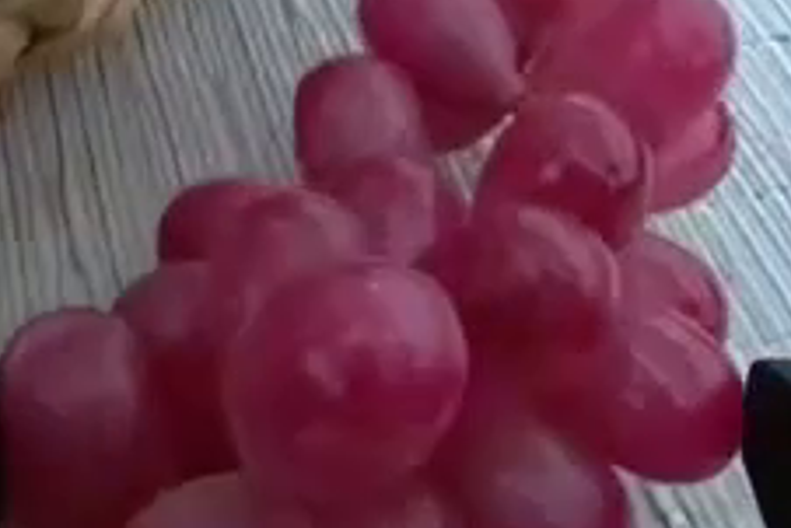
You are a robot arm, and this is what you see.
**How wide is the fruit near (344, 361) from the gripper's point of view? (Unit: m) Just the number.**
0.019

